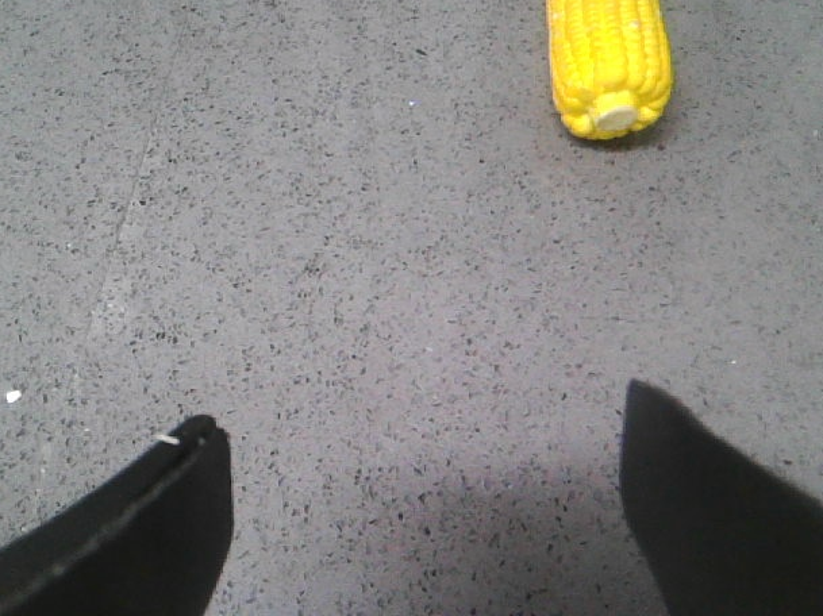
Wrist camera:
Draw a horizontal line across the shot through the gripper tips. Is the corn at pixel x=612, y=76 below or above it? above
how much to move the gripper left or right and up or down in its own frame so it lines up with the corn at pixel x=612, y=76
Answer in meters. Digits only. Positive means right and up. [0.076, 0.051]
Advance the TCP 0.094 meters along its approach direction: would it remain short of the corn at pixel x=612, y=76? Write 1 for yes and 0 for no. 1
